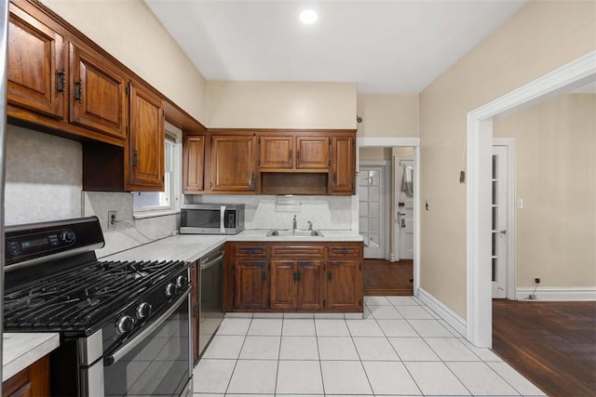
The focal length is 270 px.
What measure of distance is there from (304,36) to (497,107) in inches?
69.1

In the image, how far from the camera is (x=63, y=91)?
123 cm

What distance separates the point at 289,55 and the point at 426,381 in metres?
3.10

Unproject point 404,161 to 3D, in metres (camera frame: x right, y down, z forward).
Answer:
(2.24, -0.78, 5.64)

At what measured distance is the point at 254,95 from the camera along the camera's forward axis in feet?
11.0

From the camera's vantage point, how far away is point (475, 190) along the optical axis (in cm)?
249

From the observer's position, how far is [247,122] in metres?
3.36

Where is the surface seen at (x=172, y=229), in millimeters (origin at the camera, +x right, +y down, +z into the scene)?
(-1398, 343, 2990)

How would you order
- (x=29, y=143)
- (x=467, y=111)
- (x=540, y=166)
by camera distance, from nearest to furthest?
(x=29, y=143), (x=467, y=111), (x=540, y=166)

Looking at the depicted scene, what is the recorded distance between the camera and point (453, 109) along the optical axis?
2877 millimetres

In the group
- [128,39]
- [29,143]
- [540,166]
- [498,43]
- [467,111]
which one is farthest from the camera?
[540,166]

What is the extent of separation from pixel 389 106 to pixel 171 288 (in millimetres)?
3469

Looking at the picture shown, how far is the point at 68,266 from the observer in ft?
5.01

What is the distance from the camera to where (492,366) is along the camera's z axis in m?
2.18

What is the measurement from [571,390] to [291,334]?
2161mm

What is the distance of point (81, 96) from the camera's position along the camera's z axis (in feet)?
4.40

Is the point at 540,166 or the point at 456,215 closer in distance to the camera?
the point at 456,215

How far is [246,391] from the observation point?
6.20ft

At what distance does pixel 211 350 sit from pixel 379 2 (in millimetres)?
3150

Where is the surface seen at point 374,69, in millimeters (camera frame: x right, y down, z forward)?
(863, -1455, 3010)

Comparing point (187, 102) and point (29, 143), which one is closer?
point (29, 143)

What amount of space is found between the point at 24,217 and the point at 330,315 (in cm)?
271

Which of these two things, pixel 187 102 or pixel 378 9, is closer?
pixel 378 9
